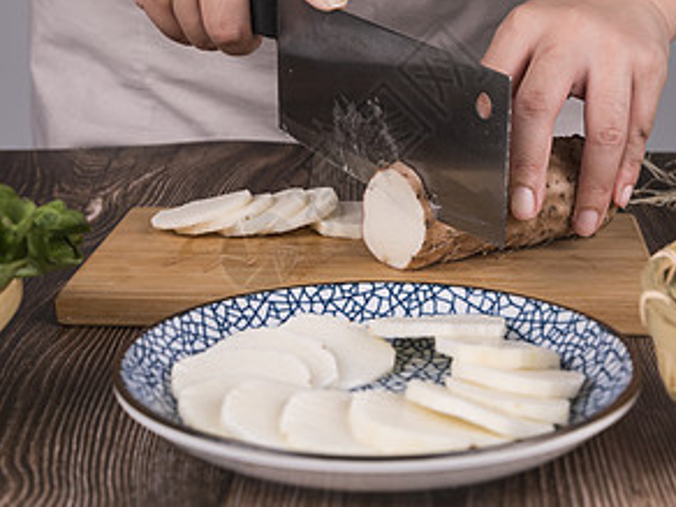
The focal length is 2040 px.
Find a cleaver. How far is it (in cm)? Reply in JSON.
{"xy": [392, 105], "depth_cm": 94.6}
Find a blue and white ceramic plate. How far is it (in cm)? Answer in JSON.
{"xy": [413, 362], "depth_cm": 83.4}
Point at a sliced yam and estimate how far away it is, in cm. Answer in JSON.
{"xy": [438, 241], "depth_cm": 96.5}
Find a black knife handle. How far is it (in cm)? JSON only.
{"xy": [265, 5], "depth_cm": 101.6}
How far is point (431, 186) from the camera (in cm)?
94.6
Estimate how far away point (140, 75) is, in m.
1.241
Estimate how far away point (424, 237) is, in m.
0.961
